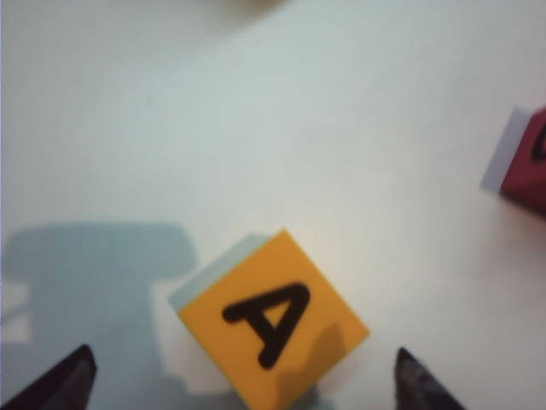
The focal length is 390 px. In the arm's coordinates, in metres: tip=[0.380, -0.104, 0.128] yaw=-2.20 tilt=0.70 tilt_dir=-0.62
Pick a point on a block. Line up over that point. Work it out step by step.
Block: at (271, 331)
Spot straight below the gripper: (253, 337)
Gap right in the image: about 0.006 m
Gap up in the image: about 0.002 m
Image right, in the arm's axes = (cos(yaw), sin(yaw)) = (cos(-2.20), sin(-2.20)) = (-0.589, -0.808)
Image up, in the arm's axes = (-sin(yaw), cos(yaw)) = (0.808, -0.589)
Move = gap right * image right + gap up * image up = 0.006 * (-0.589, -0.808) + 0.002 * (0.808, -0.589) = (-0.002, -0.006) m
New position = tip + move = (0.380, -0.104) + (-0.002, -0.006) = (0.378, -0.110) m
Length of the move = sqrt((-0.002)^2 + (-0.006)^2) = 0.006 m
Lined up to begin with (within 0.02 m)? 0.006 < 0.02, so yes
